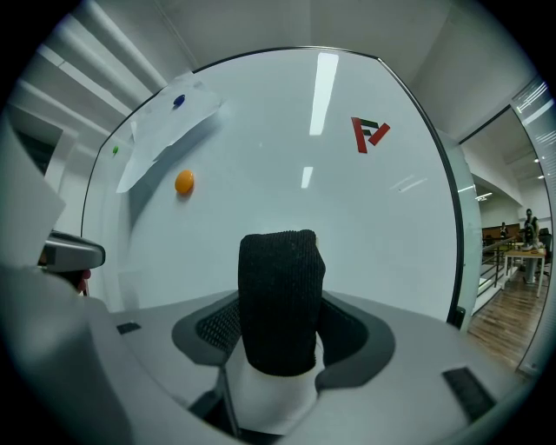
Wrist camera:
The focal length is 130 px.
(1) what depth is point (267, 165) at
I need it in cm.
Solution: Roughly 13.1 cm.
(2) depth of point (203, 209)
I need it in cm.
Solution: Around 13.4 cm.
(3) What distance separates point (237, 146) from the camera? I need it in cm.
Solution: About 13.8 cm.
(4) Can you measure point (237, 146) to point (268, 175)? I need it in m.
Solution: They're about 0.057 m apart.
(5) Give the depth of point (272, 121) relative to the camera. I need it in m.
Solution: 0.138 m.
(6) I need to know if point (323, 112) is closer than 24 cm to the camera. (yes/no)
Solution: yes
